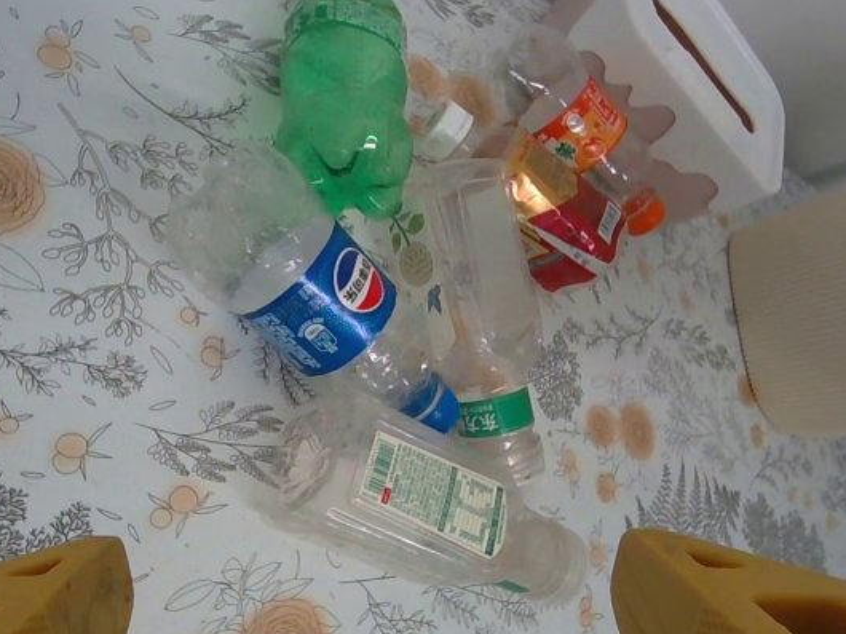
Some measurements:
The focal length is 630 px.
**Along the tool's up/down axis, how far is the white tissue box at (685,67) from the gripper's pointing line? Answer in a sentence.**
In the end effector's frame, the white tissue box at (685,67)'s up/down displacement from the approach line is 5.3 centimeters up.

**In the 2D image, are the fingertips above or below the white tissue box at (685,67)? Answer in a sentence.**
In the 2D image, the fingertips are below the white tissue box at (685,67).

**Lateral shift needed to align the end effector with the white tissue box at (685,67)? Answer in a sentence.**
The arm's lateral step to align the jaws with the white tissue box at (685,67) is 20.6 centimeters to the right.

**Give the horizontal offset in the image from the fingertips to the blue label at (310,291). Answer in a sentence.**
The left/right gap between the gripper fingers and the blue label at (310,291) measures 2.2 centimeters to the left.

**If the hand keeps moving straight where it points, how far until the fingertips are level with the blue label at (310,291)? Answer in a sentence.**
The forward distance from the fingertips along the gripper's pointing direction to the blue label at (310,291) is 15.3 centimeters.

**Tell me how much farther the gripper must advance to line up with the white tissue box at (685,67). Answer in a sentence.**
Only counting the approach direction, the white tissue box at (685,67) is forward of the fingertip plane by 37.1 centimeters.

